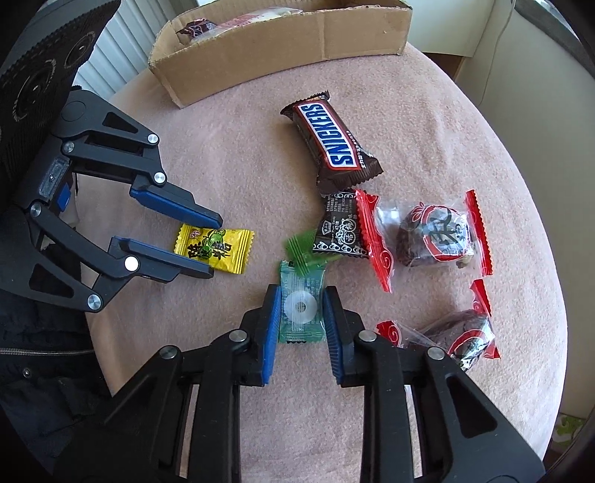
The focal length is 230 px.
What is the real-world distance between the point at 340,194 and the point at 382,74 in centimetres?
14.3

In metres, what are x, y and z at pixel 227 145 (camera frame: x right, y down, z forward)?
(-0.053, -0.068, 0.159)

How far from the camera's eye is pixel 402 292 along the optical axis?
0.391 feet

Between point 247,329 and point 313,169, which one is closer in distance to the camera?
point 247,329

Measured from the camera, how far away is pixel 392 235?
0.363ft

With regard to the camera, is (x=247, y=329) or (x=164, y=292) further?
(x=164, y=292)

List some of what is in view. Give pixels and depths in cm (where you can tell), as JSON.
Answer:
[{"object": "open cardboard box", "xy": [283, 48], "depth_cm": 15.0}, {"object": "clear green mint candy", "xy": [301, 307]}]

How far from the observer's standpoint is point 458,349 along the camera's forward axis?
0.08 meters

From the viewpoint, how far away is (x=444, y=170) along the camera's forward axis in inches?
5.31

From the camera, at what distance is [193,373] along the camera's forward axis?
6.2cm

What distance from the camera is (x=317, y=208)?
5.45 inches

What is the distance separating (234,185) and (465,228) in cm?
14.6

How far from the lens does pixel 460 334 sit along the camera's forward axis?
8.4cm

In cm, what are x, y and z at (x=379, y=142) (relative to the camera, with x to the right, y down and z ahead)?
(5.8, -6.6, 14.6)

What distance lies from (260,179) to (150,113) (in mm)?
169

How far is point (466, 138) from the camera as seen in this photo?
142 millimetres

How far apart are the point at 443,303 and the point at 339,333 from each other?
80 millimetres

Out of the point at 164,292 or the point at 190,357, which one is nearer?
the point at 190,357
